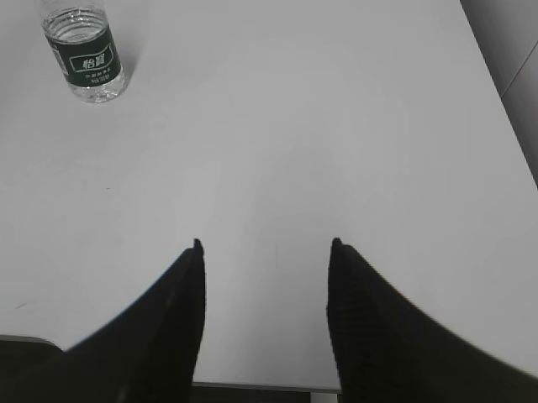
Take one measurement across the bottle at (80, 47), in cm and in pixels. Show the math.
Real size ≈ 5.6 cm
Endpoints: (54, 56), (112, 37)
Size in pixels = √((112 - 54)² + (56 - 37)²) = 61 px
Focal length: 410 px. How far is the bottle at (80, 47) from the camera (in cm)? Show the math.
Depth = focal length × real size / size in pixels = 410 × 5.6 / 61 = 37.6 cm
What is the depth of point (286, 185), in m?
0.40
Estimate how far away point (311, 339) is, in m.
0.32
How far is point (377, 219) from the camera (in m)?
0.39
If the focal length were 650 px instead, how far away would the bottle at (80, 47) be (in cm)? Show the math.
Depth = focal length × real size / size in pixels = 650 × 5.6 / 61 = 59.7 cm
